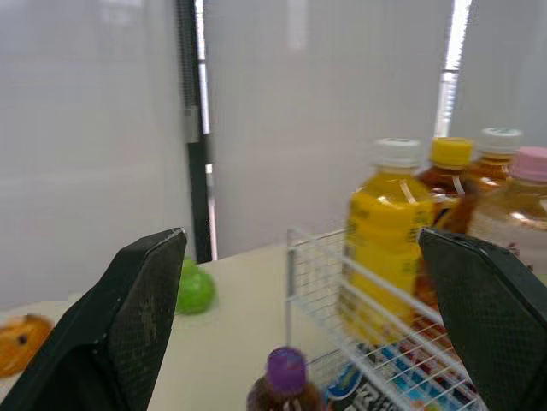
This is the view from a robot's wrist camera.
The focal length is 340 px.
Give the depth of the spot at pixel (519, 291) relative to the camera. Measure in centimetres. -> 6.2 cm
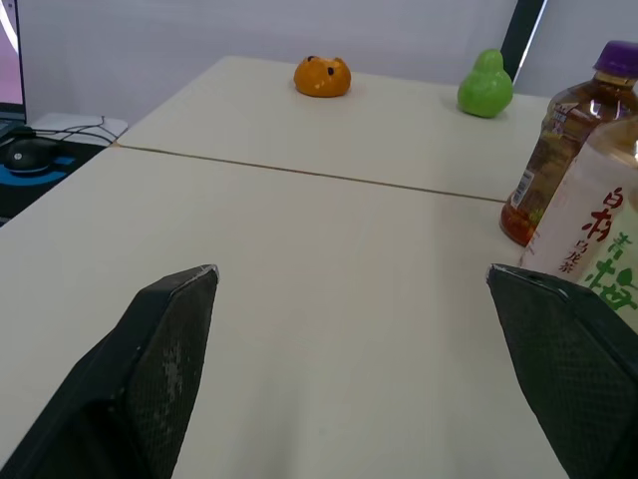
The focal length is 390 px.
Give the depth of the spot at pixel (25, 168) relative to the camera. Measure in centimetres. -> 64.4 cm
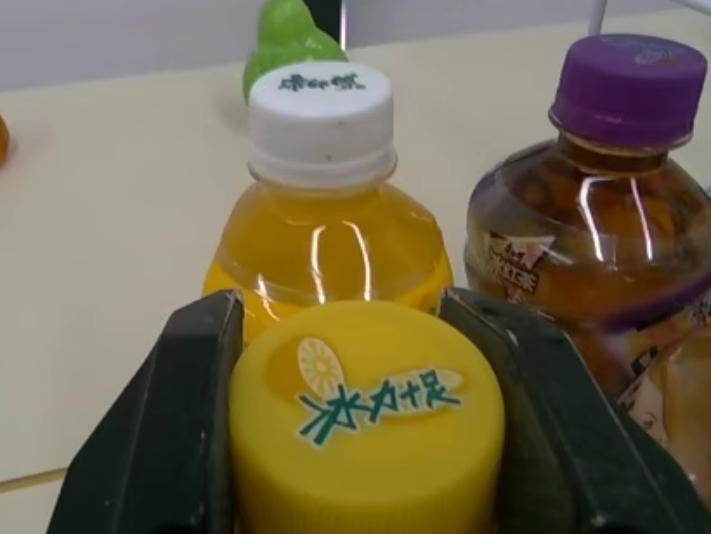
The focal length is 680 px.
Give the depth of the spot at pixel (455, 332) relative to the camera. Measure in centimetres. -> 8.6 cm
